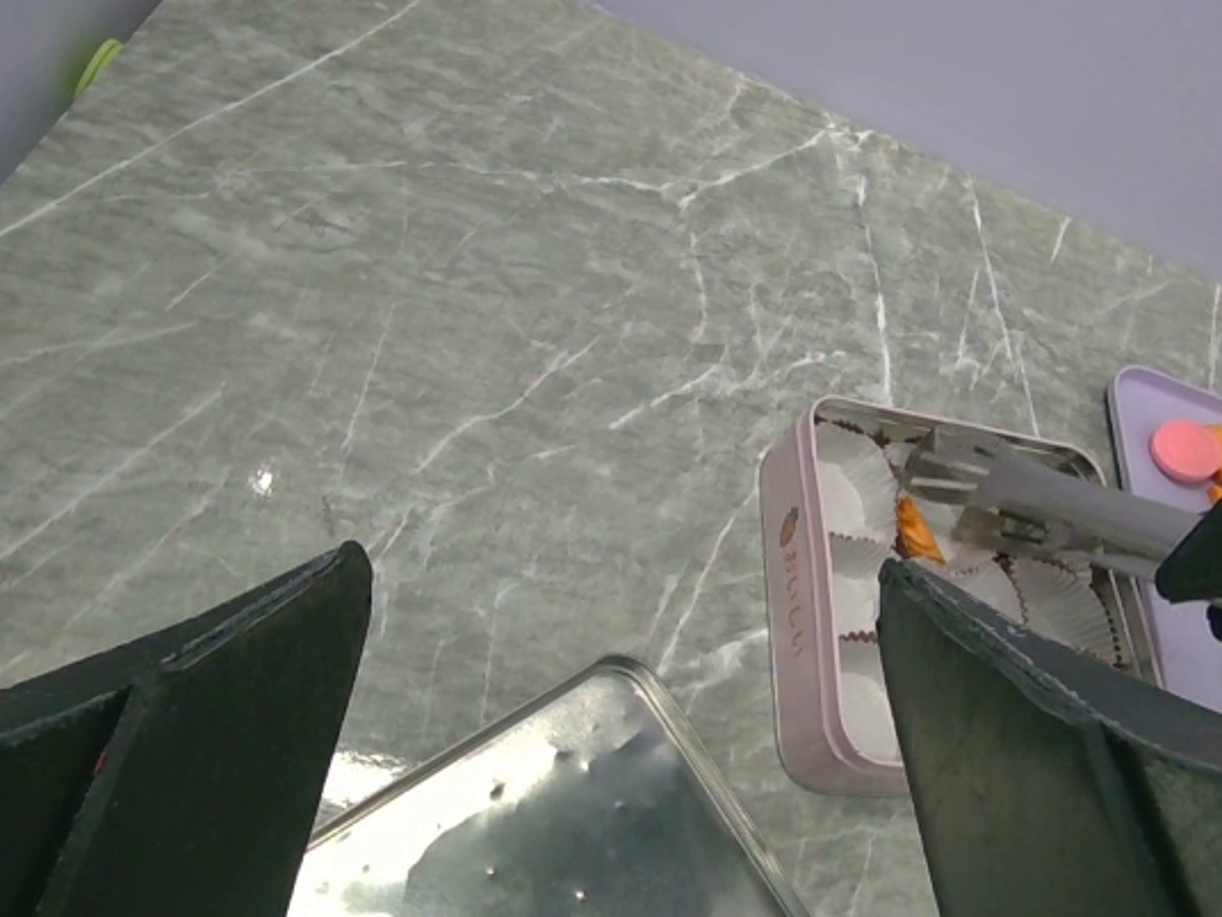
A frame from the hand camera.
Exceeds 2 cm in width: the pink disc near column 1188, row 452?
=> yes
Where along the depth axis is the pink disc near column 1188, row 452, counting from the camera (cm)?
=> 58.7 cm
